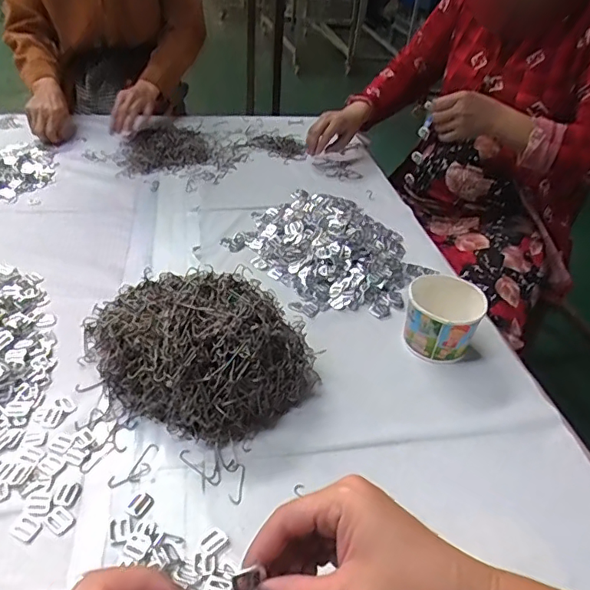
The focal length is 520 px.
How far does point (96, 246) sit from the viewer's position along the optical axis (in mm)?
783

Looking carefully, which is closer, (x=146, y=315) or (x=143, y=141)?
(x=146, y=315)

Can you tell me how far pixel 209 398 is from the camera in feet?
1.630

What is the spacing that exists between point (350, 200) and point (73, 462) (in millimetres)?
636

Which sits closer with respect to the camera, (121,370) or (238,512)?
(238,512)

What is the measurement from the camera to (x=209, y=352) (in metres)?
0.503

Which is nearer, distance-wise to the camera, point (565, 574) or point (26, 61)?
point (565, 574)

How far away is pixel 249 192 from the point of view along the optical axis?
96.7cm

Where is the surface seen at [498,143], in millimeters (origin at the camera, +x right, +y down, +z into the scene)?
(368, -275, 932)

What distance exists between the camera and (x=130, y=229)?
0.822m

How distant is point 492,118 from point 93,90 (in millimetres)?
933

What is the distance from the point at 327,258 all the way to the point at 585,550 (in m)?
0.459

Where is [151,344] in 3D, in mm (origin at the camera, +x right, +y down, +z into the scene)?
(-142, 49, 511)

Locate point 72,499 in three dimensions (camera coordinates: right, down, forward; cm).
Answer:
(-20.0, 18.3, 46.2)

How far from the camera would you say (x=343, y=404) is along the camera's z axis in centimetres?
57.1

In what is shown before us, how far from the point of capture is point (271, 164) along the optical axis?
105.0 centimetres

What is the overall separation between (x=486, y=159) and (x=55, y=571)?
3.110 feet

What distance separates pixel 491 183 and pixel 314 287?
49.4 cm

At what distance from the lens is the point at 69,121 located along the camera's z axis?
1.069 metres

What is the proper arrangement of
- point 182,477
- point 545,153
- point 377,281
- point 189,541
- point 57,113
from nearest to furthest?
1. point 189,541
2. point 182,477
3. point 377,281
4. point 545,153
5. point 57,113

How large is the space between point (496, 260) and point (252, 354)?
64.2 centimetres

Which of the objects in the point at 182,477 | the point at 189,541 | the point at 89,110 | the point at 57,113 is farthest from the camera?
the point at 89,110

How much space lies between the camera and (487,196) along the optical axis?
1.015 meters
